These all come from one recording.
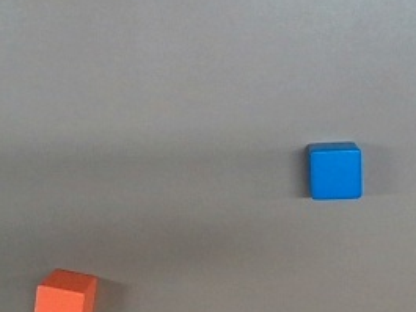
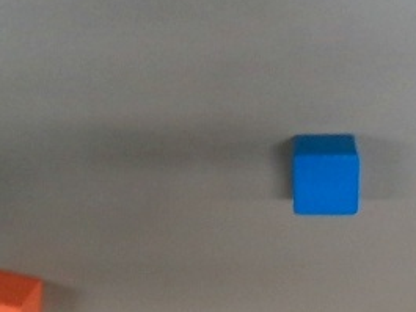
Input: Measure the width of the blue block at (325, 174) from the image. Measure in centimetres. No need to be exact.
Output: 5
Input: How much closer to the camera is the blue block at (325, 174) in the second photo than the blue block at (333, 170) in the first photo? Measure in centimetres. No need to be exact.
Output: 13
